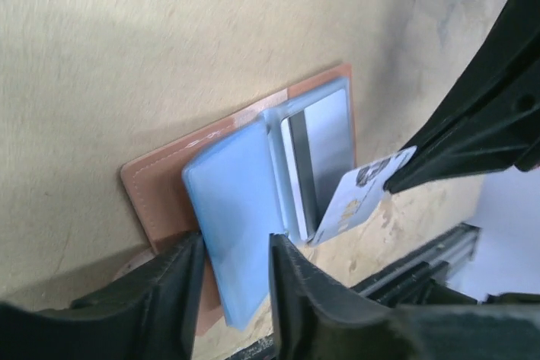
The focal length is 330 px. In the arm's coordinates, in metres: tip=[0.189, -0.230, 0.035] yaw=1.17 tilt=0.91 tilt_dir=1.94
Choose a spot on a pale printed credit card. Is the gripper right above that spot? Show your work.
Pale printed credit card: at (359, 193)
Going straight down, the gripper lands at: (227, 234)
Error right in the picture ≈ 0.093 m
Error up in the picture ≈ 0.004 m
Picture right, in the arm's axes = (cos(yaw), sin(yaw)) = (cos(1.17), sin(1.17)) = (0.390, 0.921)
Picture up, in the arm's axes = (-sin(yaw), cos(yaw)) = (-0.921, 0.390)
Move = error right × picture right + error up × picture up = 0.093 × (0.390, 0.921) + 0.004 × (-0.921, 0.390) = (0.033, 0.087) m
New position = tip + move = (0.189, -0.230) + (0.033, 0.087) = (0.222, -0.143) m
Distance to move = √(0.033² + 0.087²) = 0.093 m
Lined up (within 0.02 m)? 0.093 ≥ 0.02, so no
